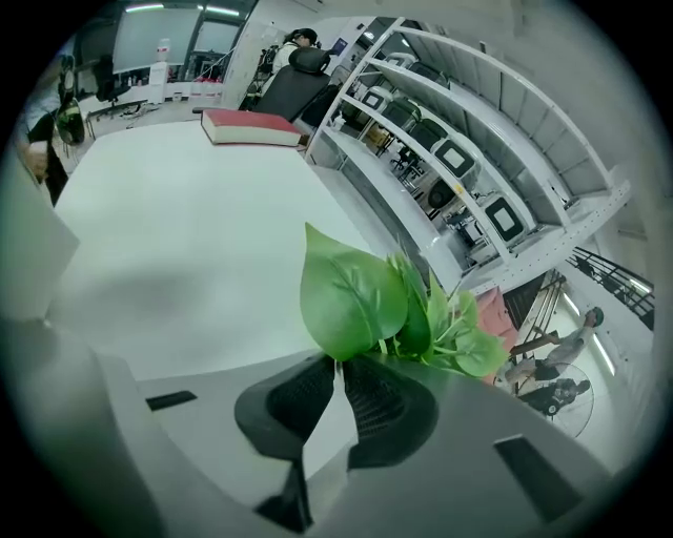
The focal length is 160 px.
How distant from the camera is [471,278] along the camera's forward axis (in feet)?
3.71

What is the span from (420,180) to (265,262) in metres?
3.03

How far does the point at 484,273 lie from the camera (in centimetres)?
106.9

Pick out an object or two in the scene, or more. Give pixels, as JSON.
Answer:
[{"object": "leaves", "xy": [352, 299]}, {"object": "red book", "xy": [253, 127]}]

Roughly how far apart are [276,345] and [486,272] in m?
1.60

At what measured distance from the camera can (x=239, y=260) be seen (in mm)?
199

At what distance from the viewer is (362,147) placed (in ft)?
5.09

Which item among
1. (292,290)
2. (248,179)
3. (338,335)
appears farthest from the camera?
(248,179)

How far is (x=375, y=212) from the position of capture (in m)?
1.98

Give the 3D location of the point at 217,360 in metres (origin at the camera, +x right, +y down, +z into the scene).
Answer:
(-0.132, 0.099, 0.134)

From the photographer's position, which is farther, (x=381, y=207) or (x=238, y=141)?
(x=381, y=207)

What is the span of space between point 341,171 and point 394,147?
404.9cm

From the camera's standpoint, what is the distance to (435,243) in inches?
47.88

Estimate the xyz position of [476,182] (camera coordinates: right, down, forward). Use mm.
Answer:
(874, -554, 737)

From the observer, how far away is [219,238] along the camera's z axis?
0.643 ft

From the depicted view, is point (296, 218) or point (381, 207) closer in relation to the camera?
point (296, 218)

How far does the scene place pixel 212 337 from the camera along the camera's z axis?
0.468 feet

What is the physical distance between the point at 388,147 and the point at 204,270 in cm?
633.6
